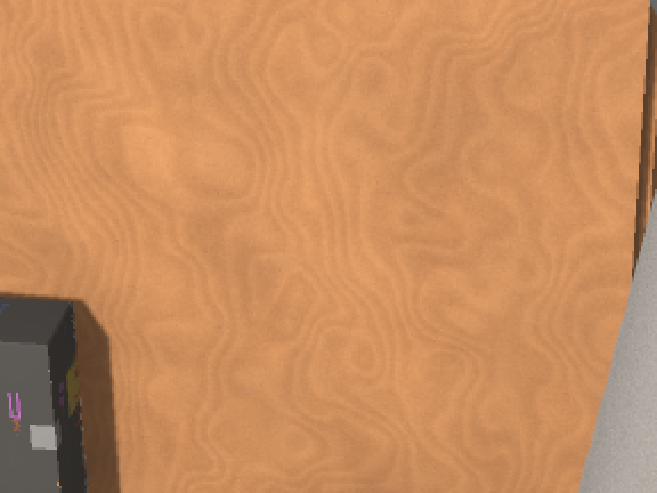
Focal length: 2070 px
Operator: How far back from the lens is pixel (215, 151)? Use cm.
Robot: ~83.5 cm
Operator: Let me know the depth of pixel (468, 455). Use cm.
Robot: ~84.9 cm
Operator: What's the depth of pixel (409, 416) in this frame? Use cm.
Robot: ~85.3 cm
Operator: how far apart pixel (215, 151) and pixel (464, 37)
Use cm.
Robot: ~12.2 cm
